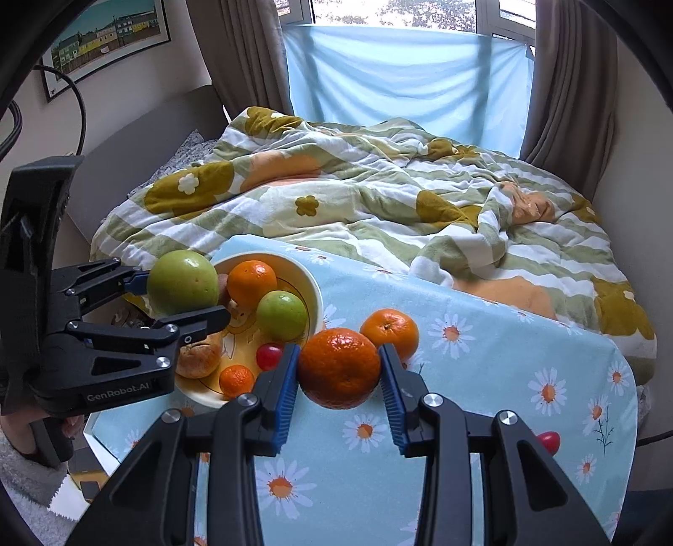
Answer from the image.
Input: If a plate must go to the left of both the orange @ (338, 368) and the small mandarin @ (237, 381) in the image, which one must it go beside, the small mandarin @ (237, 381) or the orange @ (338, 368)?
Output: the small mandarin
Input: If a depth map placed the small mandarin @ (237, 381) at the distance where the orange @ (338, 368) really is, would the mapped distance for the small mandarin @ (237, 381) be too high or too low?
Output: too low
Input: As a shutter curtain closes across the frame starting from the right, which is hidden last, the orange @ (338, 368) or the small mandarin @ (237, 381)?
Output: the small mandarin
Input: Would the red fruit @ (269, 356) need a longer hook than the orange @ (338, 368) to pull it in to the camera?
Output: yes
